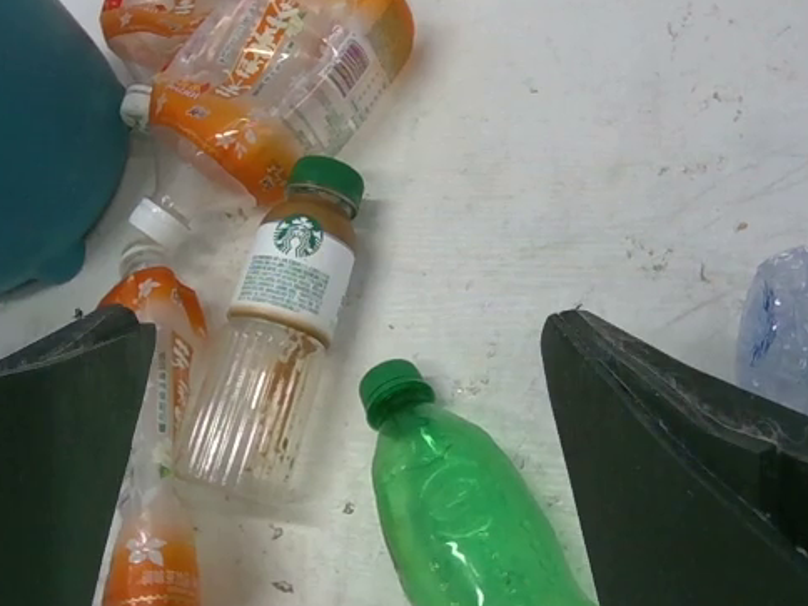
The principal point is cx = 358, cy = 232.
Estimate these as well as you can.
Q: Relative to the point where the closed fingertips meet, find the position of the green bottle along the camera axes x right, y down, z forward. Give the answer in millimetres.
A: 43, 90, 109
